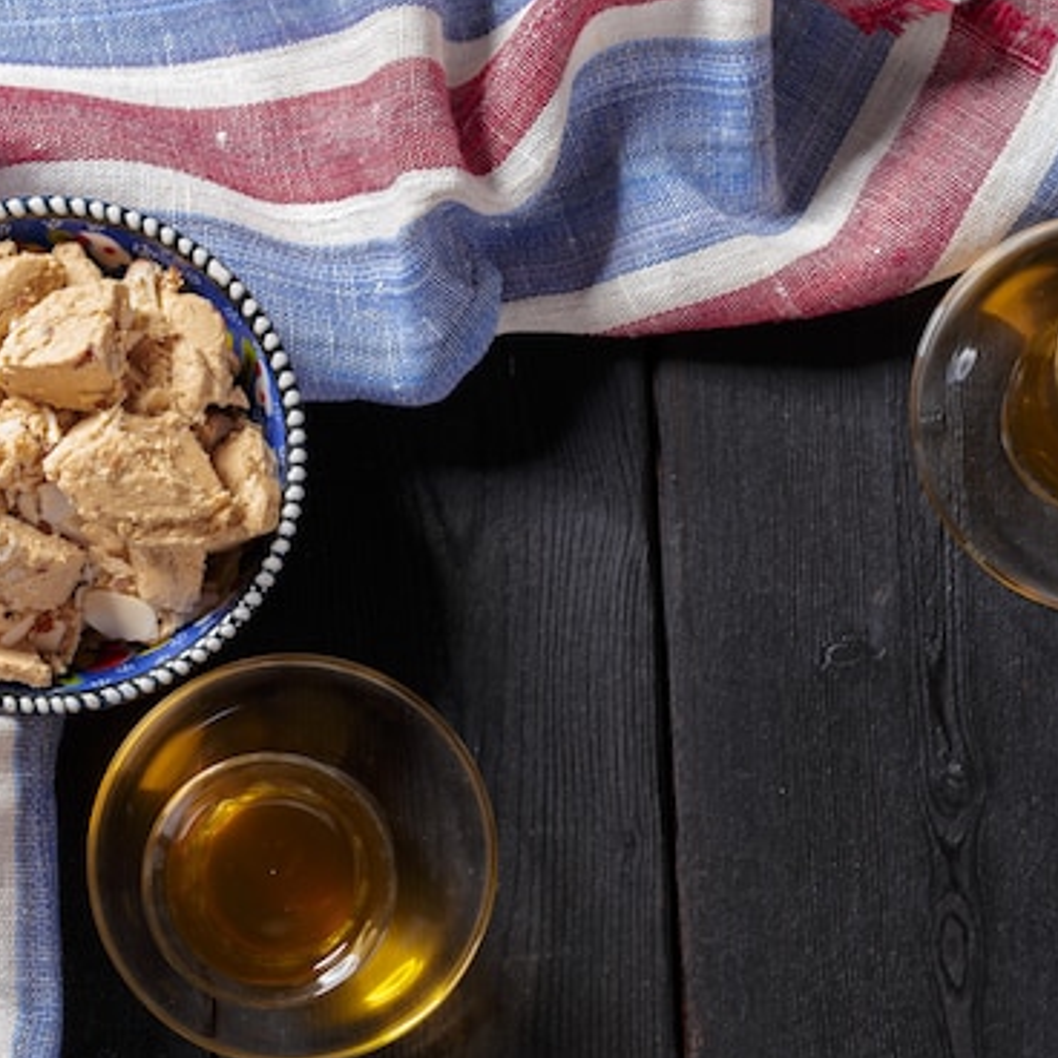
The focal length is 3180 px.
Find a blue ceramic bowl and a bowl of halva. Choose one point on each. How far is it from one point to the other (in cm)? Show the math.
Blue ceramic bowl: pixel (254, 375), depth ≈ 77.9 cm
Bowl of halva: pixel (58, 461), depth ≈ 75.4 cm
Gap across the image ≈ 5.0 cm
Depth gap = 77.9 - 75.4 = 2.5 cm
Total distance = √(gap across the image² + depth gap²) = √(5.0² + 2.5²) = 5.6 cm
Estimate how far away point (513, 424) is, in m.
0.831
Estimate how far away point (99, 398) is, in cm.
75.7
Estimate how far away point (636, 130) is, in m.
0.819
